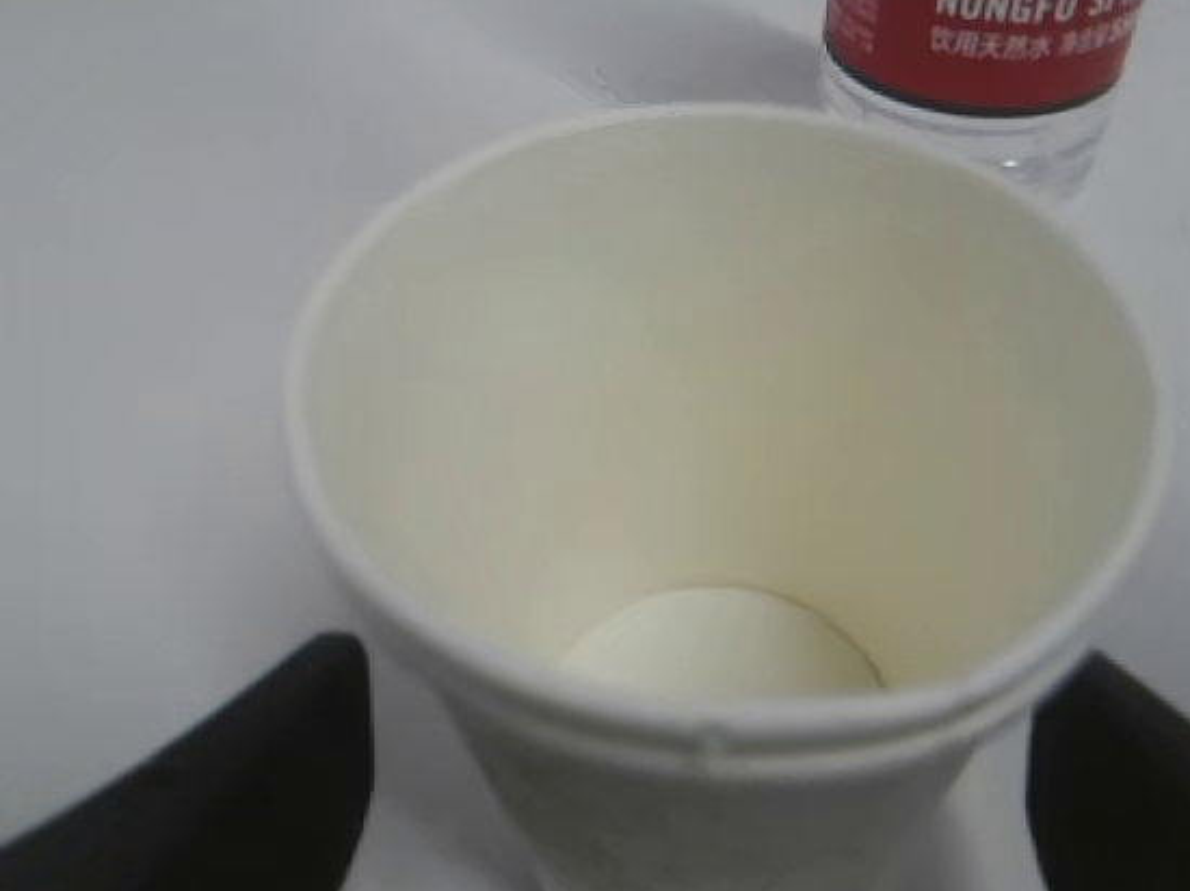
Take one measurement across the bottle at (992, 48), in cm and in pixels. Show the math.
Physical span: about 5.9 cm
Endpoints: (825, 30), (1124, 63)
Span in the image = sqrt((1124 - 825)^2 + (63 - 30)^2) = 301 px
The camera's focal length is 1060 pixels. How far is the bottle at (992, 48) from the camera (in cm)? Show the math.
Depth = focal length * physical span / span in the image = 1060 * 5.9 / 301 = 20.8 cm
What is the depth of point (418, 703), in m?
0.15
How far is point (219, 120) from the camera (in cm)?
26.7
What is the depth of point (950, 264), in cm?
11.2
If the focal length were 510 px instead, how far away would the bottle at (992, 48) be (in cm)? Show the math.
Depth = focal length * physical span / span in the image = 510 * 5.9 / 301 = 10.0 cm
